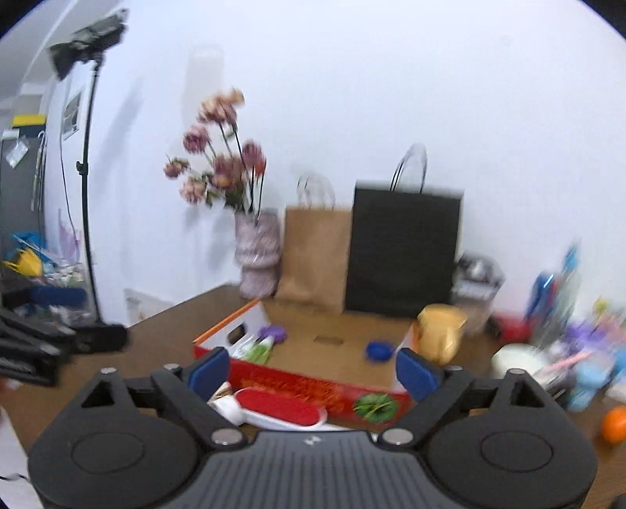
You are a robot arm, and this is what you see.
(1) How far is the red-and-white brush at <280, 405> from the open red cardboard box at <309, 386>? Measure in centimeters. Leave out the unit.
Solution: 4.7
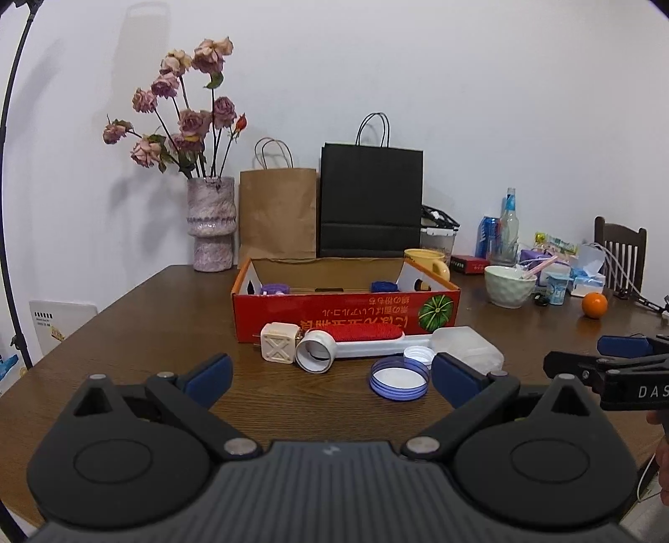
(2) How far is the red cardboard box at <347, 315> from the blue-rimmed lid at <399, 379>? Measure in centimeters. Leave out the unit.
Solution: 12.3
